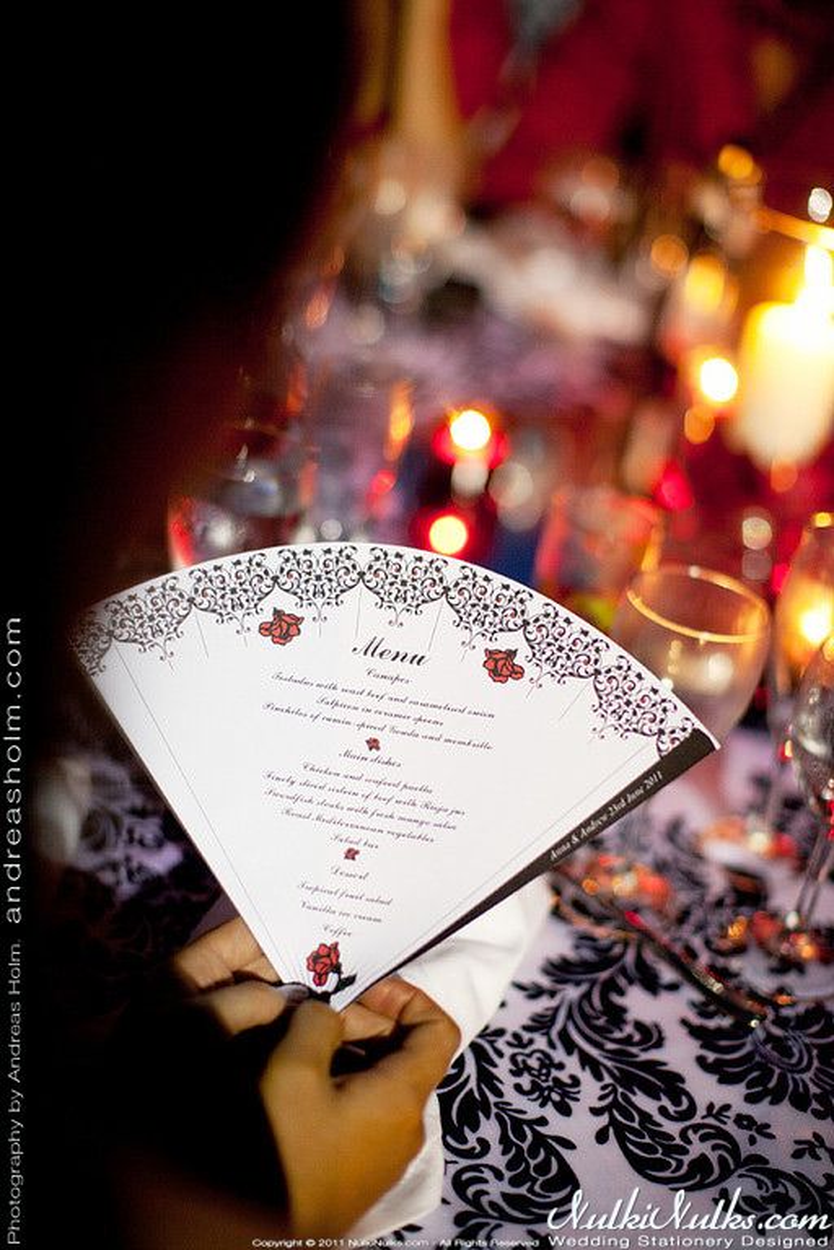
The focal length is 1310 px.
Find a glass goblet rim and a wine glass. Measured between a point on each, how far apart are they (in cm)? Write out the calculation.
Glass goblet rim: at (711, 580), depth: about 69.0 cm
Wine glass: at (689, 664), depth: about 66.5 cm
Difference in the image plane: about 4.7 cm
Depth difference = 69.0 - 66.5 = 2.5 cm
Total distance = sqrt(difference in the image plane^2 + depth difference^2) = sqrt(4.7^2 + 2.5^2) = 5.3 cm
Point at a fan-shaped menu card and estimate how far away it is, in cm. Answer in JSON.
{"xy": [377, 739], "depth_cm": 54.7}
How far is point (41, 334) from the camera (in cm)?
45.2
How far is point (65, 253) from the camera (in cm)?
46.5
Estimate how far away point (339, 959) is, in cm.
55.9
